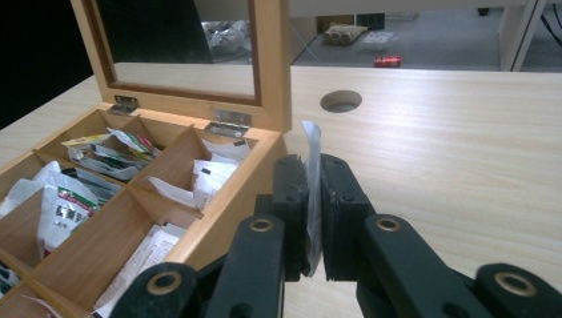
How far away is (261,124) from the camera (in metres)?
0.212

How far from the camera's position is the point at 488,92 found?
0.312m

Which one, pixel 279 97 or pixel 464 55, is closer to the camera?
pixel 279 97

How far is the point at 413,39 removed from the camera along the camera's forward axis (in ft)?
5.910

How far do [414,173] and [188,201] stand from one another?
0.188m

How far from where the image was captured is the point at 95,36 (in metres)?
0.276

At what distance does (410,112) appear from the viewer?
12.30 inches

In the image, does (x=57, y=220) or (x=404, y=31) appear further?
(x=404, y=31)

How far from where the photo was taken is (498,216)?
20.9cm

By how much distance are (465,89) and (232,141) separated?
0.273 meters

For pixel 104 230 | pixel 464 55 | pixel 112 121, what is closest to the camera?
pixel 104 230

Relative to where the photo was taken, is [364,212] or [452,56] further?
[452,56]

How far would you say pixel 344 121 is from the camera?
0.323 meters

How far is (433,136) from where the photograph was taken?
0.916 ft

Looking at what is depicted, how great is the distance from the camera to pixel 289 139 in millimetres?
319

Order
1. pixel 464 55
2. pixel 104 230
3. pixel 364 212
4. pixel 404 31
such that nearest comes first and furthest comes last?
pixel 364 212 < pixel 104 230 < pixel 464 55 < pixel 404 31

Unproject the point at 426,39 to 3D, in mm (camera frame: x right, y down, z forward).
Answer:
(895, -736, 1766)

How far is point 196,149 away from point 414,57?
1.712 meters

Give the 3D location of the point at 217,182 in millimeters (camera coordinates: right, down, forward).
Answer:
(-48, 18, 218)

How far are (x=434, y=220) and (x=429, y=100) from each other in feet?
0.529

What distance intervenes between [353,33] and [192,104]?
1858 millimetres

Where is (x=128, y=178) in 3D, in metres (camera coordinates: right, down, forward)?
(-0.108, 0.014, 0.205)

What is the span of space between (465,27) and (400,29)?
37.9 centimetres
